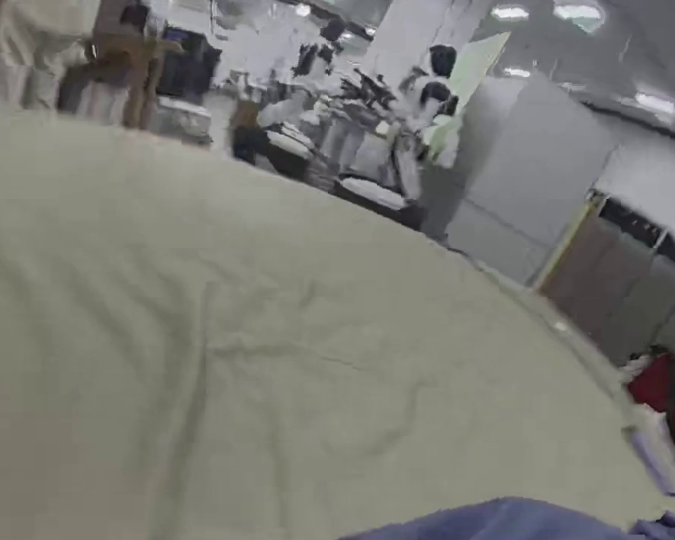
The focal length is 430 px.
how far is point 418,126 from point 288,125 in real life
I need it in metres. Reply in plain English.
Measured in 3D, the distance from point 288,125 to point 418,126 is 1.61 meters.

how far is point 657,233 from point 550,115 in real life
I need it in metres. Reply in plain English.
Measured in 3D, the distance from point 550,115 to point 657,233 is 1.69 meters.

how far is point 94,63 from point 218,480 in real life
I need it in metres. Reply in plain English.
Measured in 3D, the distance from point 218,480 to point 94,63 is 2.56 meters.

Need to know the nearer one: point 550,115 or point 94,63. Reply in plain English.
For point 550,115 versus point 94,63, closer to the camera is point 94,63.

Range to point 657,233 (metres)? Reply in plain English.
The estimated depth of point 657,233 from the camera is 3.57 meters.

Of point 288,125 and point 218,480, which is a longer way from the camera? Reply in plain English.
Comparing point 218,480 and point 288,125, the more distant object is point 288,125.

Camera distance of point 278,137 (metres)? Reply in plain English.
The depth of point 278,137 is 3.72 meters.

